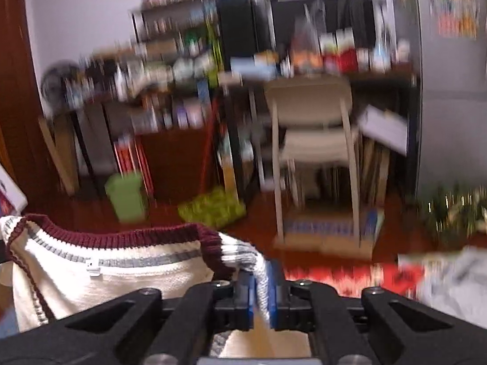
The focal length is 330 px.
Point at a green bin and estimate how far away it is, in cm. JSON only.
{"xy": [126, 193], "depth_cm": 189.0}
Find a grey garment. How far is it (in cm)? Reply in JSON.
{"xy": [471, 289], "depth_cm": 44.2}
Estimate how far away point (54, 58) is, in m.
2.206
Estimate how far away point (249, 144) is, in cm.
188.5
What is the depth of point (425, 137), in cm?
148.3
